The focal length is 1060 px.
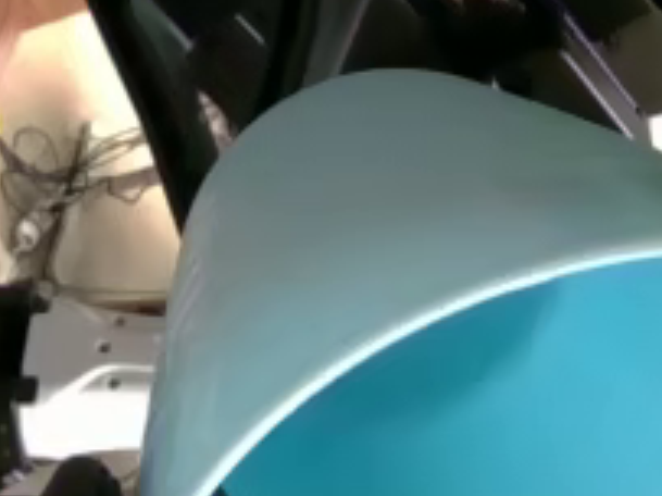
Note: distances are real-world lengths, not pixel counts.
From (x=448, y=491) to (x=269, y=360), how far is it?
6.9 cm

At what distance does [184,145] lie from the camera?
172 millimetres

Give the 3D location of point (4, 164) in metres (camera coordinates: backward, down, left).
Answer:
(-2.495, -0.199, 0.794)

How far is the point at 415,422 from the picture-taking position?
0.463 ft

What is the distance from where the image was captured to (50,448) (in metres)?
0.493

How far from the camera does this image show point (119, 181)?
9.413ft

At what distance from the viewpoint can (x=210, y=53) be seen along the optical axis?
20.0cm

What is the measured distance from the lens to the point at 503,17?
22.8 cm

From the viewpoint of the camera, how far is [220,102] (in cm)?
19.6

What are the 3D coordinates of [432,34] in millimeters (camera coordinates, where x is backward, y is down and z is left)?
(-230, -46, -21)

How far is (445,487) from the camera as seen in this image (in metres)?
0.139

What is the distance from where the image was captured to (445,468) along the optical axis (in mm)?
140

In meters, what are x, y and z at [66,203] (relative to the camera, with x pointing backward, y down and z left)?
(-2.734, -0.113, 0.697)
